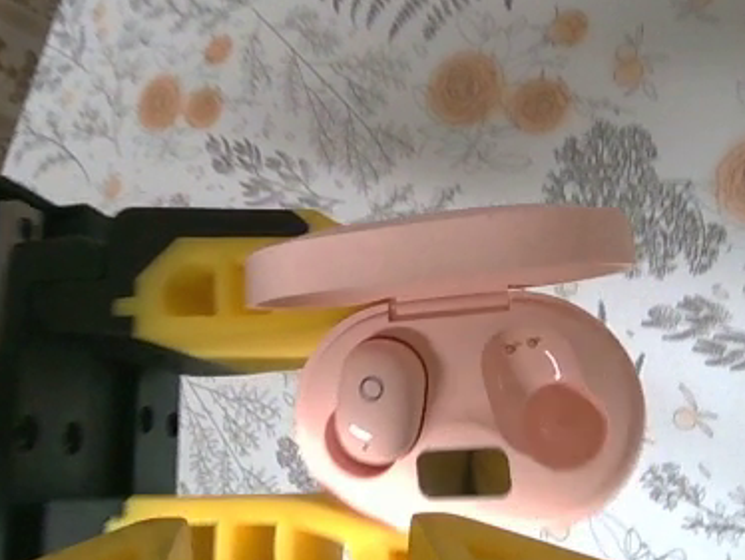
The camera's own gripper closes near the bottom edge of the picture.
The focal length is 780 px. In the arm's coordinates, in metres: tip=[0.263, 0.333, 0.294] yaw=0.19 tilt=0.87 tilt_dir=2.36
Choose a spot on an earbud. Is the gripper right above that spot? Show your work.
Earbud: at (379, 413)
Spot straight below the gripper: (676, 472)
Error right in the image ≈ -0.008 m
Error up in the image ≈ 0.017 m
Image right, in the arm's axes = (cos(yaw), sin(yaw)) = (cos(0.19), sin(0.19)) = (0.982, 0.189)
Image up, in the arm's axes = (-sin(yaw), cos(yaw)) = (-0.189, 0.982)
Move = error right * image right + error up * image up = -0.008 * (0.982, 0.189) + 0.017 * (-0.189, 0.982) = (-0.011, 0.015) m
New position = tip + move = (0.263, 0.333) + (-0.011, 0.015) = (0.252, 0.348) m
Length of the move = sqrt((-0.011)^2 + 0.015^2) = 0.019 m
Lined up (within 0.02 m)? 0.019 < 0.02, so yes
